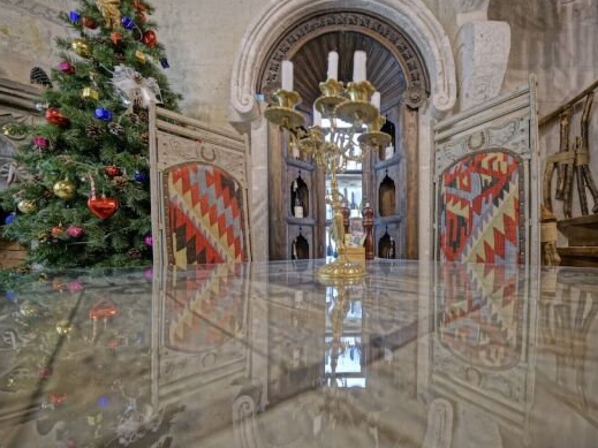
Q: Let me know the depth of the carved wooden frame near (496, 137). No need to be exact.
A: roughly 5 ft
Q: Does the kilim panel near (204, 215) have a width larger than 2 ft? Reply YES or NO.
A: NO
Q: how far apart the kilim panel near (204, 215) and the carved wooden frame near (496, 137)
No need to be exact.
A: roughly 4 ft
